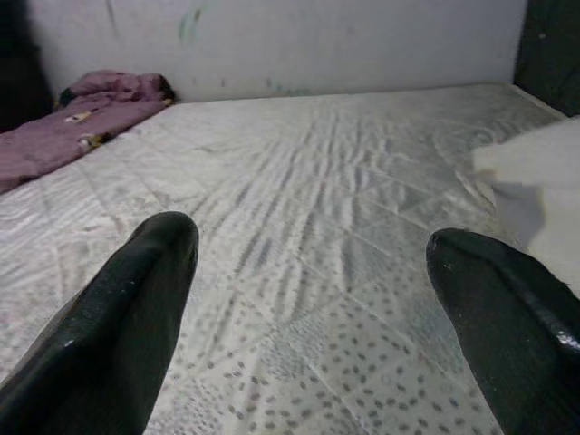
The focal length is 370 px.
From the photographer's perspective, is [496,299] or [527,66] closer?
[496,299]

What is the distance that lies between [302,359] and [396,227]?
283 mm

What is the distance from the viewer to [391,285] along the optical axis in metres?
0.46

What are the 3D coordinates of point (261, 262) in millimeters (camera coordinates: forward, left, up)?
(528, 42, -64)

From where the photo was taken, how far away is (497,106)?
1046mm

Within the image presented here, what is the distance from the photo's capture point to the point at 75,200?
78.9 centimetres

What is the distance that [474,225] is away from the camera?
0.57m

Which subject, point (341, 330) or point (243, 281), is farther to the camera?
point (243, 281)

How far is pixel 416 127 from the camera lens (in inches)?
38.34

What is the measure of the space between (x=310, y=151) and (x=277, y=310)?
528mm

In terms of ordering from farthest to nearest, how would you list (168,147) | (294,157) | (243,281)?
(168,147), (294,157), (243,281)

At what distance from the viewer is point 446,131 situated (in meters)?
0.93

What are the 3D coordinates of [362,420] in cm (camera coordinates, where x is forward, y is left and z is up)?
(31.8, -6.1, -17.5)

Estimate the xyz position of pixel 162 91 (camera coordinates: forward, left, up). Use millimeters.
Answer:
(1449, 505, 499)

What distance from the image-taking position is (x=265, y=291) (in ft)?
1.56

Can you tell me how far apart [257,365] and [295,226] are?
27.2cm

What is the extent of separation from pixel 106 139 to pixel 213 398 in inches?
41.22

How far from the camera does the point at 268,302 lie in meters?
0.46

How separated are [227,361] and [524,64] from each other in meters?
1.27

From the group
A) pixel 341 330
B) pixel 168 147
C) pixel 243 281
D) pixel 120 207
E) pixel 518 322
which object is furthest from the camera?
pixel 168 147

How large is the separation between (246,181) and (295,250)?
28.4 cm

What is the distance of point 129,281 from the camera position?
0.217 ft

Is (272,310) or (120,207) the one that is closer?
(272,310)
